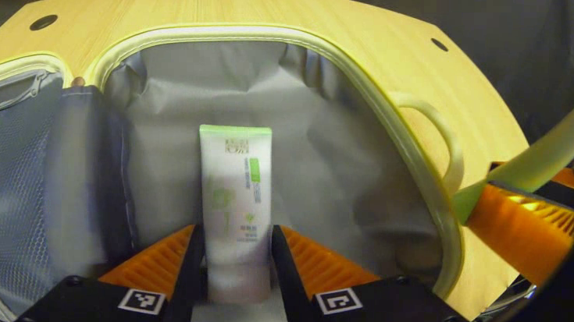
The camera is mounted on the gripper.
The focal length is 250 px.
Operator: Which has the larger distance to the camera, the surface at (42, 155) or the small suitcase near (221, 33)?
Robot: The small suitcase near (221, 33)
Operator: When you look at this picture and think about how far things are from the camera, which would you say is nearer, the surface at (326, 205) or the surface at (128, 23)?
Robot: The surface at (326, 205)
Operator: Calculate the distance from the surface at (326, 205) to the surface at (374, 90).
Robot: 4.3 inches
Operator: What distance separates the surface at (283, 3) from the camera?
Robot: 14.4 inches
